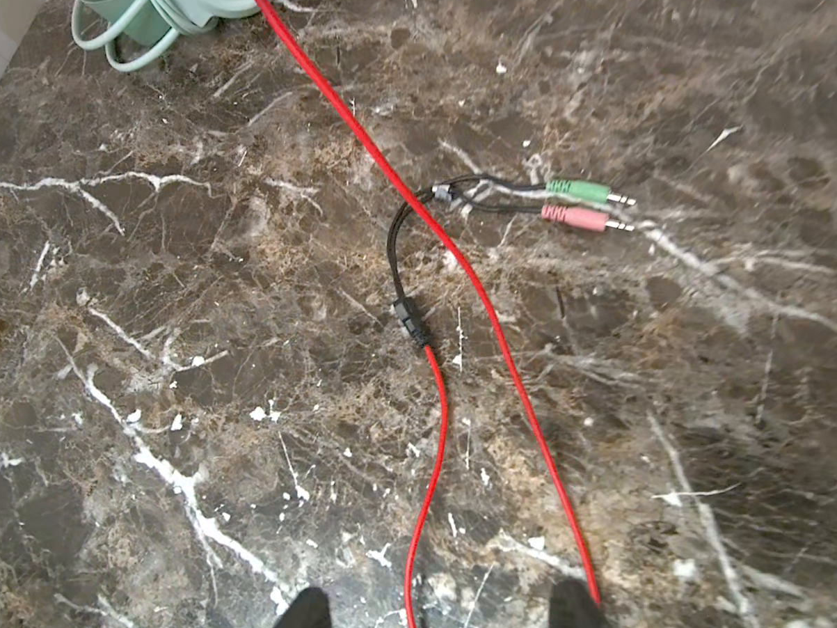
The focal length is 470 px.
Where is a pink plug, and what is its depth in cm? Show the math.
Location: (592, 220)
Endpoints: (542, 210), (634, 228)
Span in pixels = sqrt((634 - 542)^2 + (228 - 210)^2) = 94 px
Physical span ≈ 4.9 cm
Depth = focal length * physical span / span in pixels = 470 * 4.9 / 94 = 24.5 cm
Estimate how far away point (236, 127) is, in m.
0.362
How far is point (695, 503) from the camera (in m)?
0.203
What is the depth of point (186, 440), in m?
0.300
